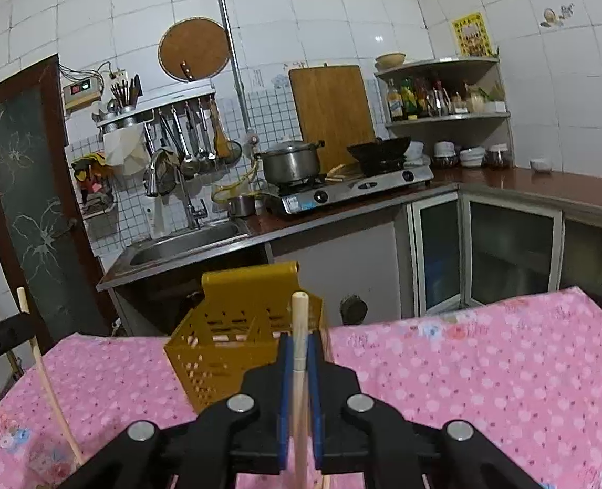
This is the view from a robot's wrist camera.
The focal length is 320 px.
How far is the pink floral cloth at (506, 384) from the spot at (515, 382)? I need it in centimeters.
From the pink floral cloth at (506, 384) to the spot at (515, 382) it is 1.2 centimetres.

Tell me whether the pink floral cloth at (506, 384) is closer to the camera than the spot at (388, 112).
Yep.

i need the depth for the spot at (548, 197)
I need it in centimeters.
The distance from the camera to the spot at (548, 197) is 88.7 centimetres.

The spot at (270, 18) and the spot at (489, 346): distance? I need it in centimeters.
The distance from the spot at (270, 18) to the spot at (489, 346) is 179.1 centimetres.

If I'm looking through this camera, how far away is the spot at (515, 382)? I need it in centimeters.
In this image, the depth of the spot at (515, 382) is roughly 28.7 centimetres.

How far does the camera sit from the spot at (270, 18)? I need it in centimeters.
The distance between the lens and the spot at (270, 18) is 144.5 centimetres.

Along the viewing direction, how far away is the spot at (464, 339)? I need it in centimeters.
The depth of the spot at (464, 339) is 38.7 centimetres.

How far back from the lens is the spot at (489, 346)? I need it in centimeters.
The spot at (489, 346) lies at roughly 35.6 centimetres from the camera.

